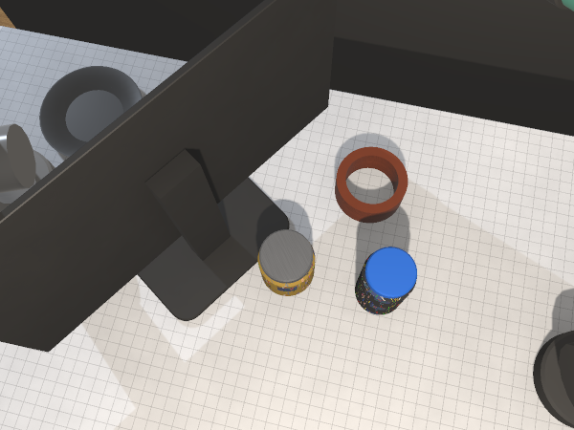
Input: How far does the camera sit from the monitor seen at x=153, y=149? A rough figure will do. Answer in a sentence.
Output: The monitor seen at x=153, y=149 has a depth from the camera of 0.58 m.
Input: How much further from the lens than the point at x=110, y=333 is the point at x=454, y=28? A rough figure will do. Answer in a sentence.
Output: How much farther the point at x=454, y=28 is than the point at x=110, y=333 from the camera: 0.38 m.
Input: At what distance from the camera does the jar seen at x=286, y=262 appear? A rough figure will do. Answer in a sentence.
Output: The jar seen at x=286, y=262 has a depth from the camera of 0.77 m.
Input: How far back from the lens is the point at x=290, y=200? A rough figure will do. Answer in a sentence.
Output: From the look of it, the point at x=290, y=200 is 0.90 m from the camera.
